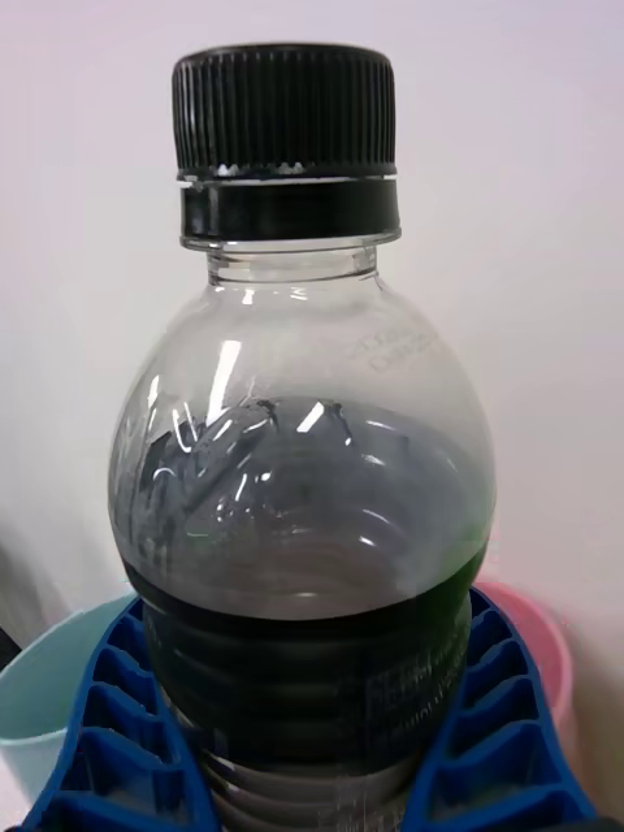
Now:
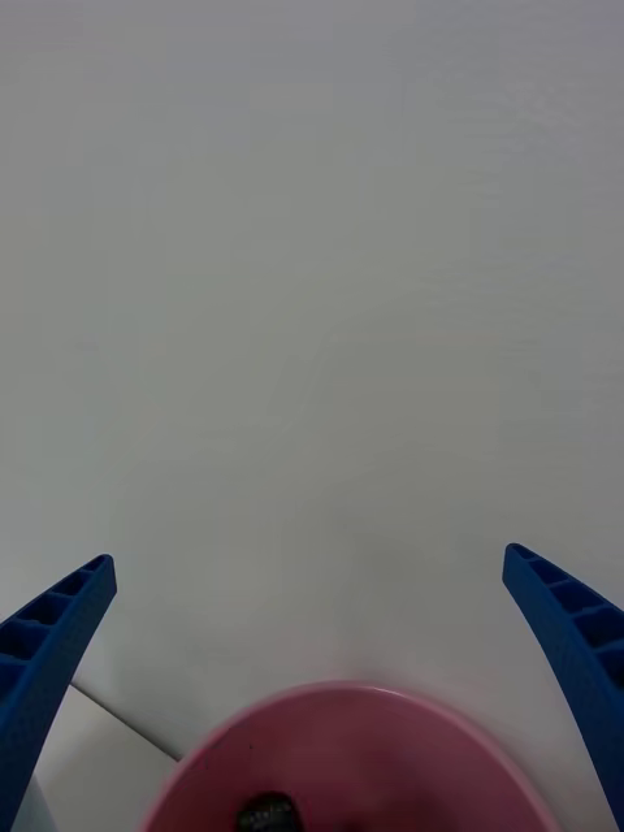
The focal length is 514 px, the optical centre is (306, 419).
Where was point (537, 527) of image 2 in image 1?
[507, 416]
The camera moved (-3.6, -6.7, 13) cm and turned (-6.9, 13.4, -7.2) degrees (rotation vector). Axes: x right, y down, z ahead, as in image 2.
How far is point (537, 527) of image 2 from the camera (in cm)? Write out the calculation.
In image 1: (507, 416)
Lens distortion: small
With the camera's turn undone = (507, 416) rotated by (6.9, -13.4, 7.2) degrees = (381, 372)
Parallax in x = 381 − 537 = -156 px
Pixels from centre = 381 − 306 = 75 px
Depth = (focal length × move right − pixels from centre × move ahead) ÷ parallax = (514 × (-3.6) − 75 × 13) ÷ (-156) = (-1850.4 − 975) ÷ (-156) = -2825.4 ÷ (-156) = 18.1 cm
